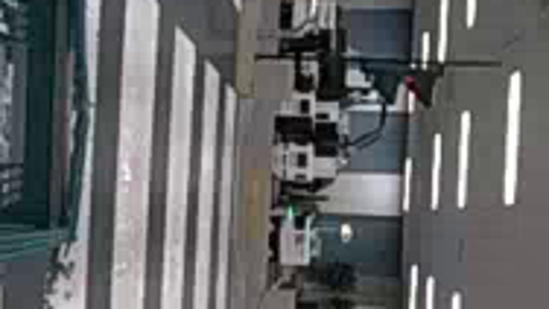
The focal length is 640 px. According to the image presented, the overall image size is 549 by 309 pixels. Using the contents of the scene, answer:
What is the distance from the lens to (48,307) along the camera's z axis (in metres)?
2.346

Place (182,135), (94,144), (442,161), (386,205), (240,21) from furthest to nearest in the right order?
1. (386,205)
2. (442,161)
3. (240,21)
4. (182,135)
5. (94,144)

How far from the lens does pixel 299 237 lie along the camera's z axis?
9351 mm

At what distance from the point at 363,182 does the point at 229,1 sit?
9051 millimetres

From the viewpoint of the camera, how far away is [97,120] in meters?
2.823

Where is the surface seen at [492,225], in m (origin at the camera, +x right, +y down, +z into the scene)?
(2.258, 0.770, 6.916)

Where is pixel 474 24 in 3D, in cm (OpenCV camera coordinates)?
(248.0, -161.4, 850.4)

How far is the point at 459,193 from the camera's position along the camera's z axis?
8798mm

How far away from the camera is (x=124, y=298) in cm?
322.8

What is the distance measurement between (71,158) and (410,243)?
13405 mm

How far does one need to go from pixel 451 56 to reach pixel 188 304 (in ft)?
22.374

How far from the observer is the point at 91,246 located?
2792mm

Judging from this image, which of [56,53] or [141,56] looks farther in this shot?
[141,56]

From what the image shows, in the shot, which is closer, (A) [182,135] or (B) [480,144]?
(A) [182,135]

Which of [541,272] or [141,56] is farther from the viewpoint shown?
[541,272]

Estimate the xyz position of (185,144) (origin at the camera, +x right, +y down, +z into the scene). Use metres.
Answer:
(-0.631, -0.067, 4.423)

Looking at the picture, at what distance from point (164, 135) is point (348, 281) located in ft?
35.692

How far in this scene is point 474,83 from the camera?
8374 millimetres

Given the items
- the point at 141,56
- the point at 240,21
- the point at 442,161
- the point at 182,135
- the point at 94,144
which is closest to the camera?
the point at 94,144

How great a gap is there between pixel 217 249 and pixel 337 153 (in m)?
4.815

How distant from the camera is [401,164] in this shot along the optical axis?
47.086 feet

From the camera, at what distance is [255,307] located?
23.042 ft

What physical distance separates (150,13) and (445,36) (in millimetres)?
7773
